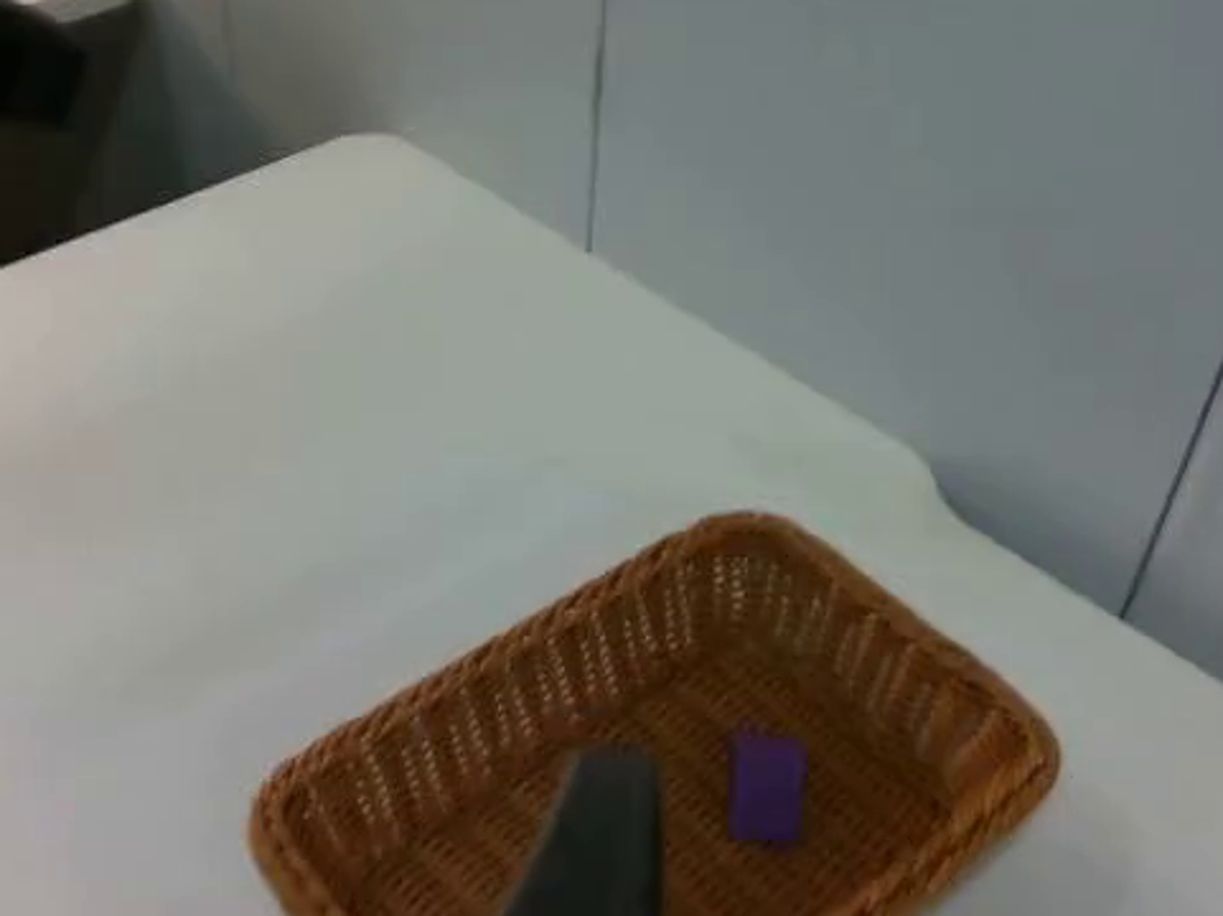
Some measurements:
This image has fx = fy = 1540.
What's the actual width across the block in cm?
Around 3.1 centimeters.

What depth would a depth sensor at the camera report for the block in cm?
Around 65.6 centimeters.

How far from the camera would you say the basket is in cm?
Around 64.5 centimeters.

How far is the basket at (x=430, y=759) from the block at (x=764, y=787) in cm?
Around 14.1 centimeters.

